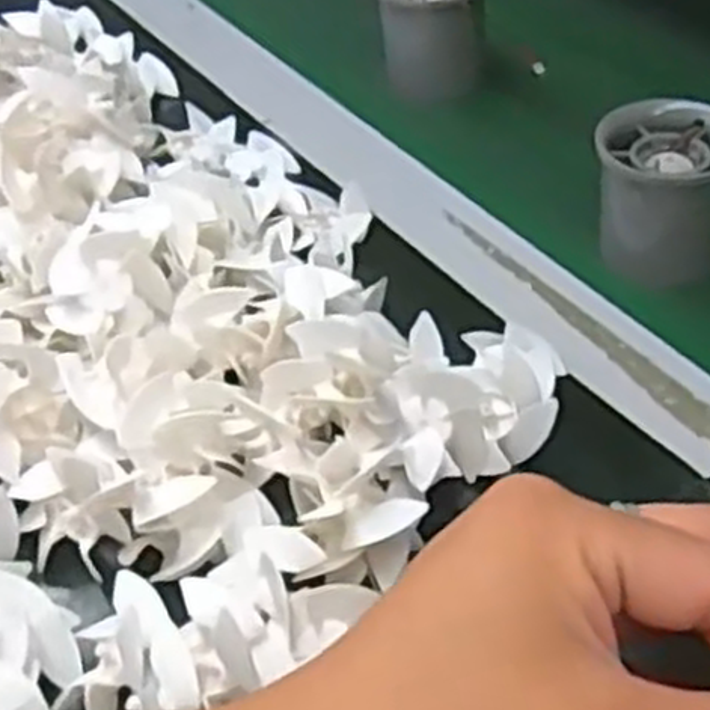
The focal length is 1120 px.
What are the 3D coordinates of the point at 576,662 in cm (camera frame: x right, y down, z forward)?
(4.2, 5.8, 20.7)

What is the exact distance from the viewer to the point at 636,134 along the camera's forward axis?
17.16 inches

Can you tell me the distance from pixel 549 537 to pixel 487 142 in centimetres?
37.9

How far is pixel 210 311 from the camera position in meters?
0.390

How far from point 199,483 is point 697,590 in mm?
164

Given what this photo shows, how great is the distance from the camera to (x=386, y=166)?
50.4cm

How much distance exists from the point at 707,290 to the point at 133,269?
0.217m

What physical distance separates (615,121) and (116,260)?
0.651ft

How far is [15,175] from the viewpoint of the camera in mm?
447

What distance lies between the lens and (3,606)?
330mm

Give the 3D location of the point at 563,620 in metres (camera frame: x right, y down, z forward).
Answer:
(0.040, 0.051, 0.210)

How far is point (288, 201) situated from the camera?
0.474 meters

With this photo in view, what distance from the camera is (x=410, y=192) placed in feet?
1.597

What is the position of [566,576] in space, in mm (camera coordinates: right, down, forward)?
(41, 43, 214)

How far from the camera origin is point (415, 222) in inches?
18.67

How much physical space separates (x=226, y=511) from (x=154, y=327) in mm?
84

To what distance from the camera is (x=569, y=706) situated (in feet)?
0.668
